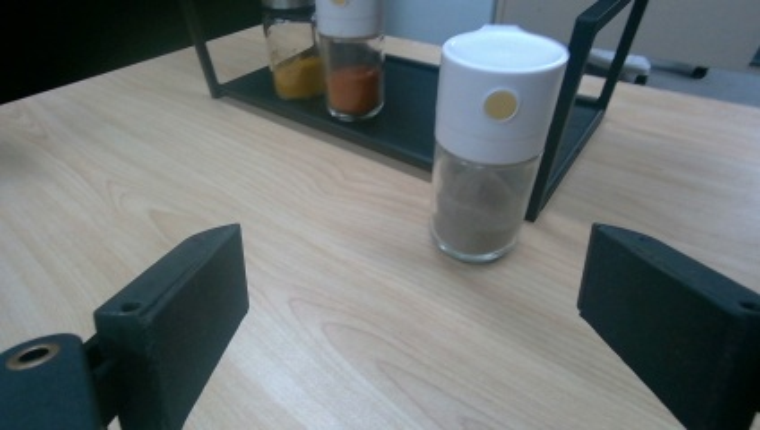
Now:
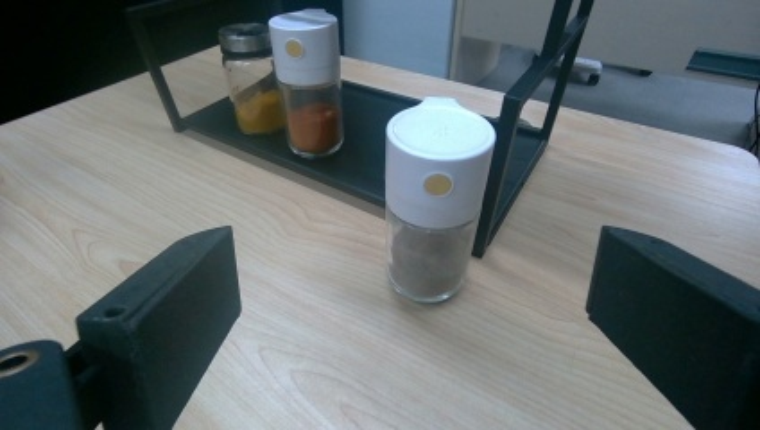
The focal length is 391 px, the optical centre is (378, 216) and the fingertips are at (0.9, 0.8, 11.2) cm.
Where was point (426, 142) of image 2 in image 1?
[488, 57]
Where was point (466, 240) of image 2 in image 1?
[524, 190]
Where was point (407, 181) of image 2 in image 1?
[465, 104]
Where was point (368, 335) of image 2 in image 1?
[408, 293]
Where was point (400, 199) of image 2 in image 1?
[454, 129]
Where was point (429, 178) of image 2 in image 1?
[491, 96]
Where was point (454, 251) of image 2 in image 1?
[510, 198]
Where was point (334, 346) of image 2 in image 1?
[370, 301]
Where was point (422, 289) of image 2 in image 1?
[469, 244]
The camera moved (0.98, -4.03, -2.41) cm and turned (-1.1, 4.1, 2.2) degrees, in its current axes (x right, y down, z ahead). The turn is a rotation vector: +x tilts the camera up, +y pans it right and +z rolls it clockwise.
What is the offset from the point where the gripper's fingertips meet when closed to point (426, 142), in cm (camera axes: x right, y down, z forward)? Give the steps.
In image 1: (488, 57)
Lens distortion: small
Without the rotation = (488, 57) rotated by (1.1, -4.1, -2.2) degrees = (453, 47)
Disparity in y = 47 - 142 = -95 px
Pixels from centre = 47 - 216 = -169 px
Depth = (focal length * move down - pixels from centre * move ahead) / disparity = (391 * (-4.03) - (-169) * (-2.41)) / (-95) = (-1575.73 - 407.29) / (-95) = -1983.02 / (-95) = 20.9 cm
Right of the camera = (x - centre x) * depth / focal length = (426 - 378) * 20.9 / 391 = 2.6 cm
Down from the camera = (y - centre y) * depth / focal length = (142 - 216) * 20.9 / 391 = -4.0 cm
Offset = (right, down, depth) - fingertips = (2.6, -4.0, 20.9) - (0.9, 0.8, 11.2) = (1.7, -4.8, 9.7) cm
Would the fingertips close on that exact spot? no
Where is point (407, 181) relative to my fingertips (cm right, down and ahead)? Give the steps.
In image 1: (465, 104)
Lens distortion: small
Without the rotation = (465, 104) rotated by (1.1, -4.1, -2.2) degrees = (432, 95)
Disparity in y = 95 - 181 = -86 px
Pixels from centre = 95 - 216 = -121 px
Depth = (focal length * move down - pixels from centre * move ahead) / disparity = (391 * (-4.03) - (-121) * (-2.41)) / (-86) = (-1575.73 - 291.61) / (-86) = -1867.34 / (-86) = 21.7 cm
Right of the camera = (x - centre x) * depth / focal length = (407 - 378) * 21.7 / 391 = 1.6 cm
Down from the camera = (y - centre y) * depth / focal length = (181 - 216) * 21.7 / 391 = -1.9 cm
Offset = (right, down, depth) - fingertips = (1.6, -1.9, 21.7) - (0.9, 0.8, 11.2) = (0.7, -2.7, 10.5) cm
Would the fingertips close on that exact spot? no
